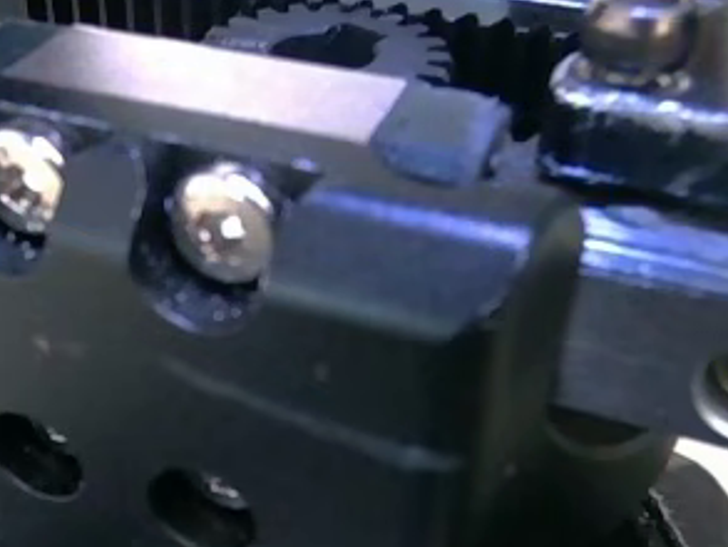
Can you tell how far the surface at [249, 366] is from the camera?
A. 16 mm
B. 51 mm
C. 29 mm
B.
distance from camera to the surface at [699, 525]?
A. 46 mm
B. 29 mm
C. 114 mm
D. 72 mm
D.
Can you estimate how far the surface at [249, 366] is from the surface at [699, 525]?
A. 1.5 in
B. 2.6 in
A.
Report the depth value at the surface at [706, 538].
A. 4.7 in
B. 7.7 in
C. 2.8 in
C.
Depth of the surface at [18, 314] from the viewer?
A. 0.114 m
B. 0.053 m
B.
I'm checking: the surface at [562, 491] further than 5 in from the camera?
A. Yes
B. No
B.
